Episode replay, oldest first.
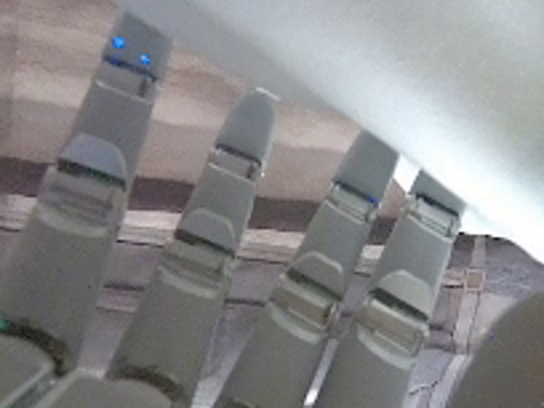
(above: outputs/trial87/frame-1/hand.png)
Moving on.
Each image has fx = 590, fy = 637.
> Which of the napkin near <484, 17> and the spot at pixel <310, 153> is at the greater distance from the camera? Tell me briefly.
the spot at pixel <310, 153>
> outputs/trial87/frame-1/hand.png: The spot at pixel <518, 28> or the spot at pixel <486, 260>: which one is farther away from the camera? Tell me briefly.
That's the spot at pixel <486, 260>.
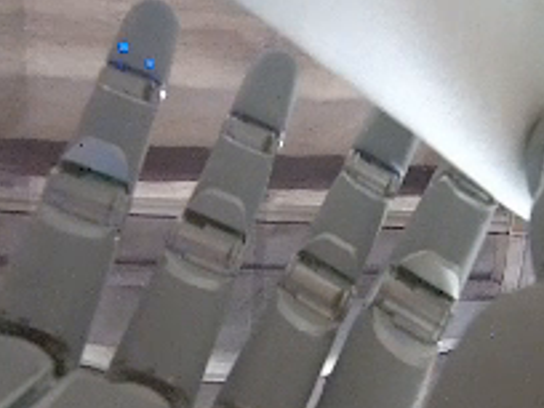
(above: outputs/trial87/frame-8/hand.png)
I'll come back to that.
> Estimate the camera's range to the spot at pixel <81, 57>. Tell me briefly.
Roughly 60.2cm.
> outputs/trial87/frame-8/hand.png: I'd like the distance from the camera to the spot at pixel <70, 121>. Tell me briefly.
Roughly 60.7cm.
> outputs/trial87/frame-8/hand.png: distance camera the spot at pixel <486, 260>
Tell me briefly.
Approximately 69.0cm.
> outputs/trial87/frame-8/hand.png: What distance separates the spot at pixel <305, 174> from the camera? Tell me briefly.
Approximately 65.7cm.
